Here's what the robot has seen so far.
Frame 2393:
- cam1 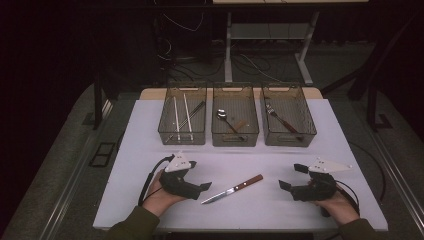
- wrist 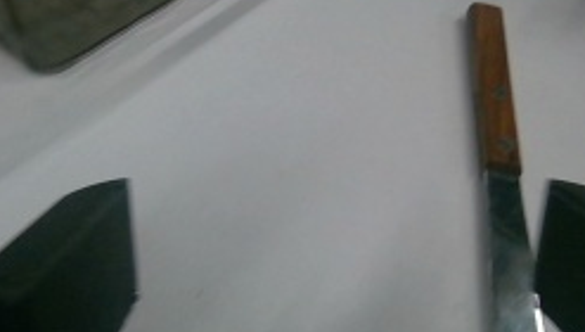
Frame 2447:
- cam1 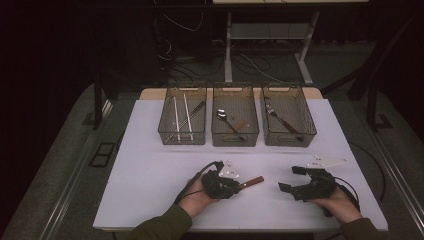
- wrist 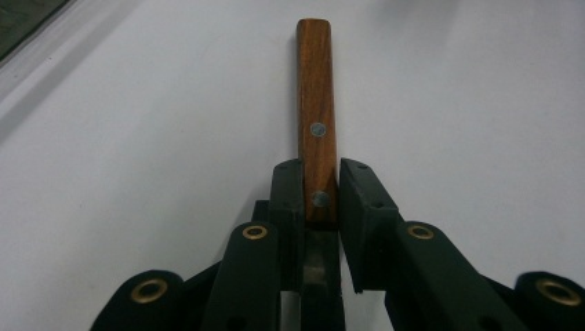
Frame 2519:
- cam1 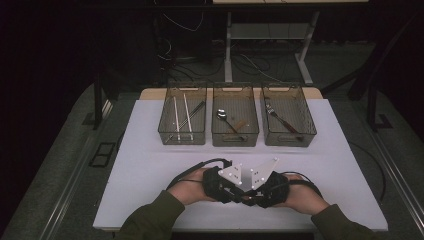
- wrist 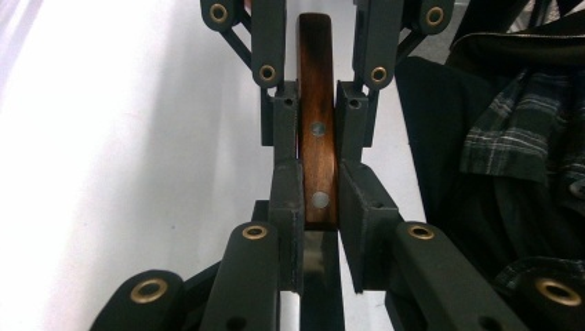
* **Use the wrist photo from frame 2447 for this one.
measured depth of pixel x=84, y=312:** 96 mm.
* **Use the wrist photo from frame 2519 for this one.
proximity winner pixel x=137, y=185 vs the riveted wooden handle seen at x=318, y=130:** The riveted wooden handle seen at x=318, y=130.
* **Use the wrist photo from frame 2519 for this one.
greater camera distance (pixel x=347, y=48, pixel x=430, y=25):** Pixel x=347, y=48.
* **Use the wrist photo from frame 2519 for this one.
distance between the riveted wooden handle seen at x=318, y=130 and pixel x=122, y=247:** 117 mm.
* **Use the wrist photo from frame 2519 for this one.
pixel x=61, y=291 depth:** 138 mm.
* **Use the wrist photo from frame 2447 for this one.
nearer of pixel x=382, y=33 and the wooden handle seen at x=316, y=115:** The wooden handle seen at x=316, y=115.
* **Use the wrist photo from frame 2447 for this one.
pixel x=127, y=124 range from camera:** 125 mm.
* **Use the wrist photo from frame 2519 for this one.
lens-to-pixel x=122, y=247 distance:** 147 mm.
